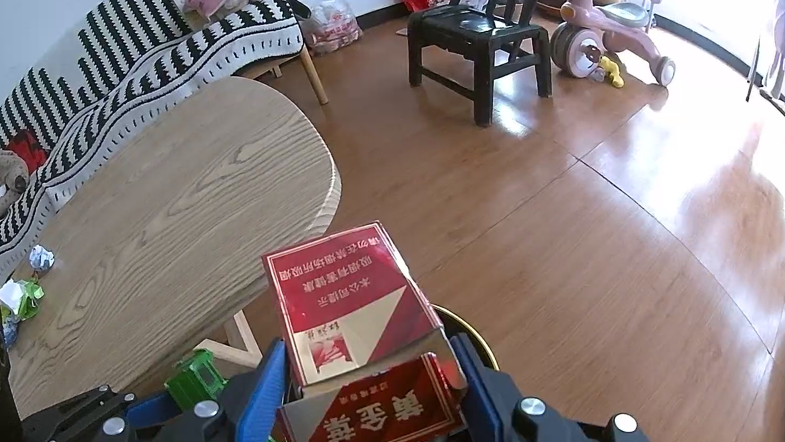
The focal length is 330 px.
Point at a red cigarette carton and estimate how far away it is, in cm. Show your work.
Location: (345, 297)
Endpoints: (290, 365), (439, 320)
Apparent span = √((439 − 290)² + (365 − 320)²) = 156 px
Physical span ≈ 5.3 cm
Distance from the camera = focal length × physical span ÷ apparent span = 330 × 5.3 ÷ 156 = 11.2 cm
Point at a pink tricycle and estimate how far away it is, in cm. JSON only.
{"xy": [606, 26], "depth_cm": 76.7}
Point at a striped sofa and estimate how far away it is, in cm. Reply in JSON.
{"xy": [151, 32], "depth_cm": 95.7}
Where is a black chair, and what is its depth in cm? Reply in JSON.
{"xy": [476, 42], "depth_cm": 73.0}
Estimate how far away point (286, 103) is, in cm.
34.7
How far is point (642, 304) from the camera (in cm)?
50.6
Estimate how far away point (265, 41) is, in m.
0.865
